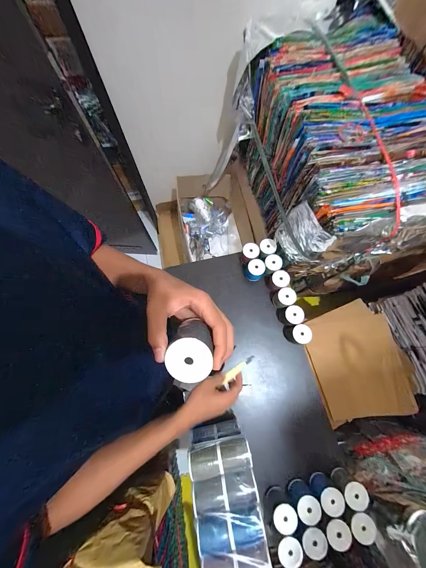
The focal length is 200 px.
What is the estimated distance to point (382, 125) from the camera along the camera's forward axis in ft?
1.535

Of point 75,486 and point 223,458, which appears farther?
point 223,458

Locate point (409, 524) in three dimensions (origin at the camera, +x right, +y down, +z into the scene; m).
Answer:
(0.419, 0.513, 0.436)

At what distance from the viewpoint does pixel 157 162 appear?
38.28 inches

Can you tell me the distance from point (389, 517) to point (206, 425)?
18.21 inches

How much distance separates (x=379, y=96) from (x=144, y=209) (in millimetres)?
1413

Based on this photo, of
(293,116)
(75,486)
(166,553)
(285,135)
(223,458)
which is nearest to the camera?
(75,486)

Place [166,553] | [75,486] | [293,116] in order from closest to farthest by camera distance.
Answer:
[75,486] < [293,116] < [166,553]

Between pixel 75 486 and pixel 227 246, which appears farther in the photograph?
pixel 227 246

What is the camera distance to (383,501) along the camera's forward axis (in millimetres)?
508

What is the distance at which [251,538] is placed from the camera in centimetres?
38.7

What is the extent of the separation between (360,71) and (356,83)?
51 millimetres

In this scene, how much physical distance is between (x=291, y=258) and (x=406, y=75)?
524 millimetres

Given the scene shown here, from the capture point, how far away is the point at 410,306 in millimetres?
771

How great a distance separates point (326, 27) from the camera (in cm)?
57.2

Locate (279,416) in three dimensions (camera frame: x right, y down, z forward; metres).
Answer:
(0.195, 0.387, 0.600)

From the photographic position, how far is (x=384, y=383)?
2.436 ft

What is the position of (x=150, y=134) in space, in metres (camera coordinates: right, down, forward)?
(-0.255, -0.608, 0.833)

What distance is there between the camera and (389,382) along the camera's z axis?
2.452 ft

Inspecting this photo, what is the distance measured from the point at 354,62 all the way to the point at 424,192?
0.394 meters

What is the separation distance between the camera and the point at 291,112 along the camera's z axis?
1.593ft

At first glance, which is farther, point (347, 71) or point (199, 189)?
point (199, 189)

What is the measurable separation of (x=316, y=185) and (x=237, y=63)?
511 mm
